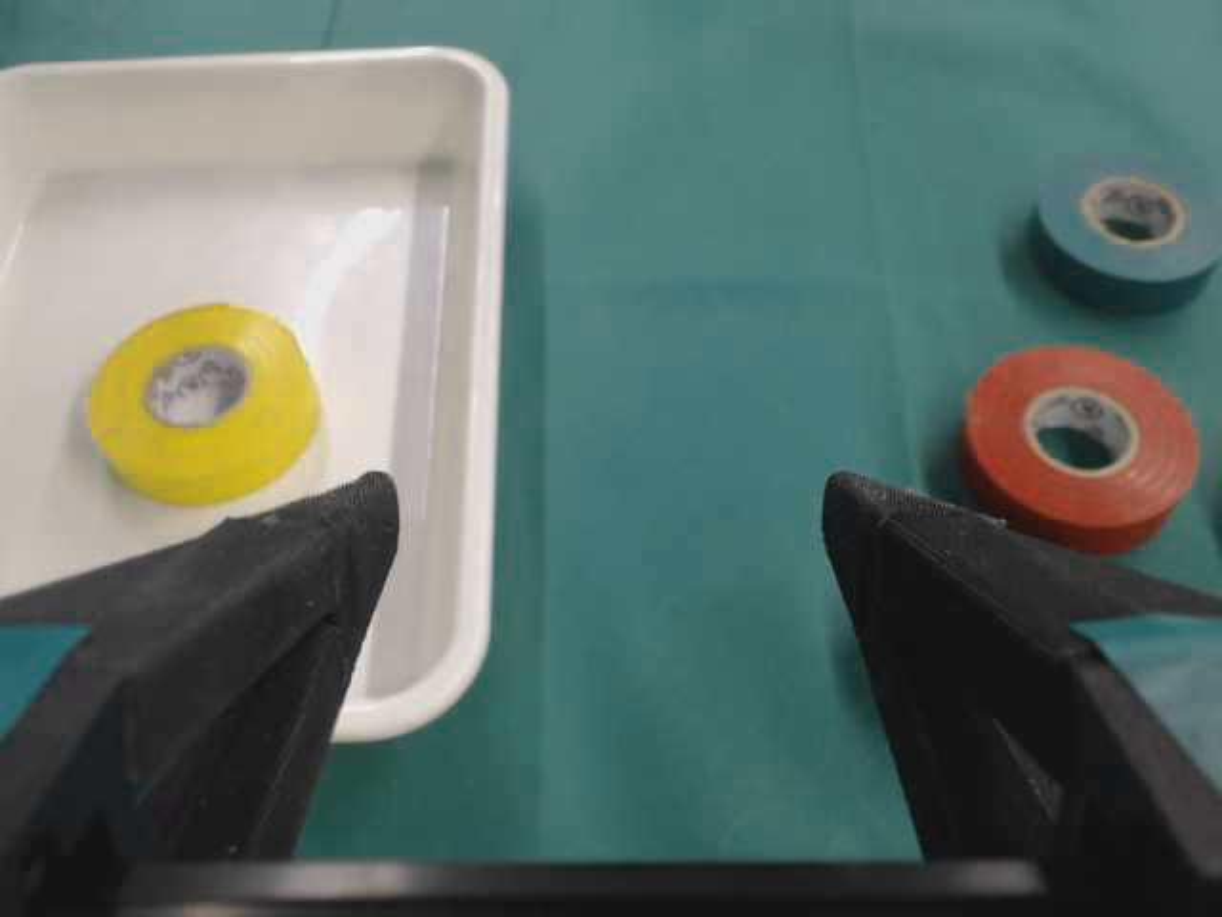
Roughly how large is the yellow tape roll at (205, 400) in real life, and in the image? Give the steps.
Real size: about 7.2 cm
Edge pixels: (106, 455), (302, 356)
Apparent size = sqrt((302 - 106)^2 + (455 - 356)^2) = 220 px
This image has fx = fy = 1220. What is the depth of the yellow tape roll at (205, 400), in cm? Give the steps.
Depth = focal length * real size / apparent size = 1220 * 7.2 / 220 = 39.9 cm
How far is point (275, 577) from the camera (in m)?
0.120
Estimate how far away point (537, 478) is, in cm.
41.7
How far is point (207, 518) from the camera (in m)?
0.410
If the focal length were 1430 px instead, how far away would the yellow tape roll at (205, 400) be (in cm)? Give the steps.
Depth = focal length * real size / apparent size = 1430 * 7.2 / 220 = 46.8 cm
